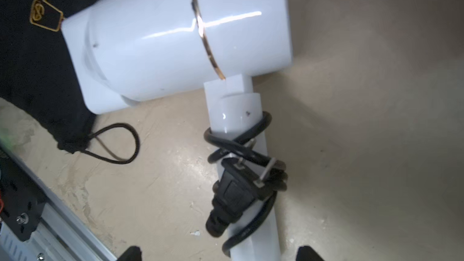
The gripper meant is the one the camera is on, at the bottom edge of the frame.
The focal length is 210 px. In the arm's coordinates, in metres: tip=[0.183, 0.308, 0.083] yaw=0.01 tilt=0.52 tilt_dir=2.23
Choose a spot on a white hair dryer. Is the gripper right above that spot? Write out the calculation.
White hair dryer: pixel (193, 27)
Where the gripper would land: (238, 228)
Error right in the image ≈ -0.020 m
Error up in the image ≈ 0.106 m
Image right, in the arm's axes = (cos(yaw), sin(yaw)) = (cos(0.01), sin(0.01)) = (1.000, 0.010)
Image up, in the arm's axes = (-sin(yaw), cos(yaw)) = (-0.010, 1.000)
Move = error right × image right + error up × image up = -0.020 × (1.000, 0.010) + 0.106 × (-0.010, 1.000) = (-0.021, 0.106) m
New position = tip + move = (0.183, 0.308) + (-0.021, 0.106) = (0.162, 0.414) m
Length of the move = √((-0.021)² + 0.106²) = 0.108 m
Lined up (within 0.02 m)? 0.108 ≥ 0.02, so no
